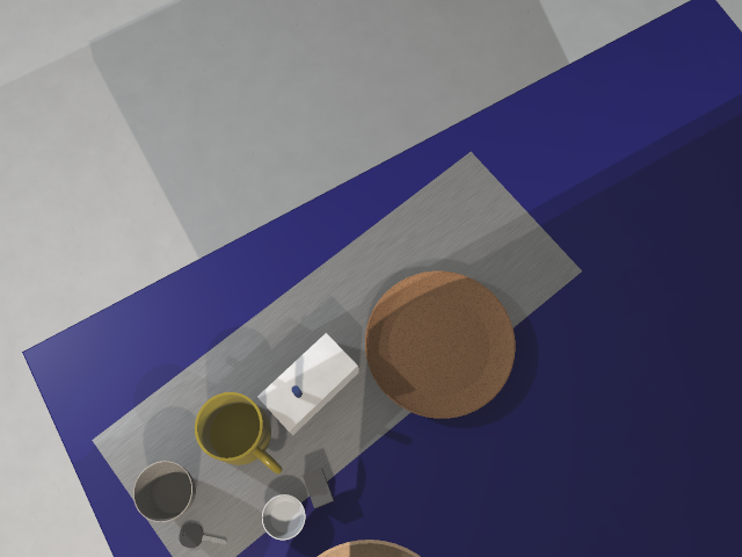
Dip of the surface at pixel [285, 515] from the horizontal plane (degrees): 0°
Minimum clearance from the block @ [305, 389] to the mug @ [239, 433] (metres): 0.006 m
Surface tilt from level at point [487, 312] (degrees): 18°
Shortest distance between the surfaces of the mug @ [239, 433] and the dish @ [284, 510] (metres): 0.026 m
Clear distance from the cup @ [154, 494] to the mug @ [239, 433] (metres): 0.030 m
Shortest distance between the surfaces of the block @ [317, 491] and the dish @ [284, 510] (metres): 0.011 m
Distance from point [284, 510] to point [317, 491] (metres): 0.049 m
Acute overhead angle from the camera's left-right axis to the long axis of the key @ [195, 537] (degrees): 11°
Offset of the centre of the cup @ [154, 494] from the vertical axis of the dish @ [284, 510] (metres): 0.135 m
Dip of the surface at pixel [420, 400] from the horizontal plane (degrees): 19°
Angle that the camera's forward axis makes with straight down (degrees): 17°
